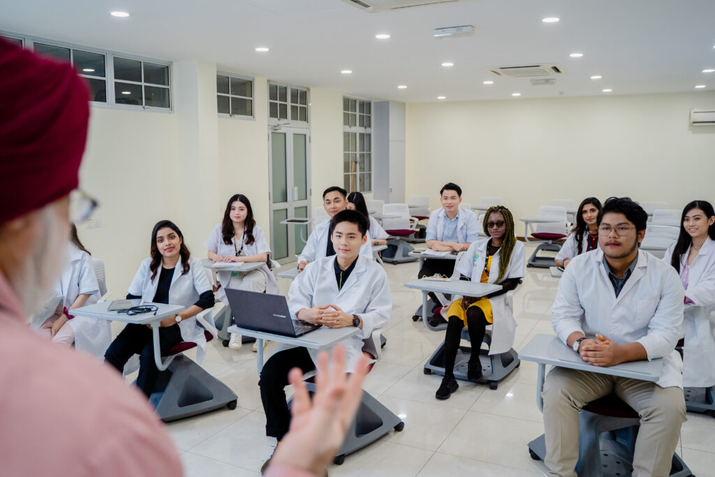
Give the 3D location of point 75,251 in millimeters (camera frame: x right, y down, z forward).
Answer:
(-2034, 91, 4246)

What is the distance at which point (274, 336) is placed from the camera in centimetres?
324

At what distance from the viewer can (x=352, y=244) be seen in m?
3.77

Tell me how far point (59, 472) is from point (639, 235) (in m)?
3.32

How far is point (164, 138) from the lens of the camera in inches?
298

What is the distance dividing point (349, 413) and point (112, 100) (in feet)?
22.9

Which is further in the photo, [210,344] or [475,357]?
[210,344]

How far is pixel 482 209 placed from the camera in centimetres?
1203

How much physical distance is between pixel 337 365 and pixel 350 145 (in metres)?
11.5

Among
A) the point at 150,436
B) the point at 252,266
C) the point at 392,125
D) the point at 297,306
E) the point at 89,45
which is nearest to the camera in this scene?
the point at 150,436

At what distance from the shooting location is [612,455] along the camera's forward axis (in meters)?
3.38

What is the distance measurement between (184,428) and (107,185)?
3.92 m

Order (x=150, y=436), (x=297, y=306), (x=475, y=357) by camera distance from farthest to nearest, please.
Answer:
(x=475, y=357), (x=297, y=306), (x=150, y=436)

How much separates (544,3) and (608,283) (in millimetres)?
2749

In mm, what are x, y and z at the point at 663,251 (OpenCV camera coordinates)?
(3254, 134, 6266)

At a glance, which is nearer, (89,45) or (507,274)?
(507,274)

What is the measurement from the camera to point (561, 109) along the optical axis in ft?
41.4

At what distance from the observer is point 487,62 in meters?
7.89

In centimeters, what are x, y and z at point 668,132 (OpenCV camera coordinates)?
(625, -213, 1184)

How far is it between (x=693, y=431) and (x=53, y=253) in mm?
4207

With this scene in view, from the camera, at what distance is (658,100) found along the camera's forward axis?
38.9 ft

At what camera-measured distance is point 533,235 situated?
10359mm

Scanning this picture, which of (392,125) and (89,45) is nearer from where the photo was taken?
(89,45)
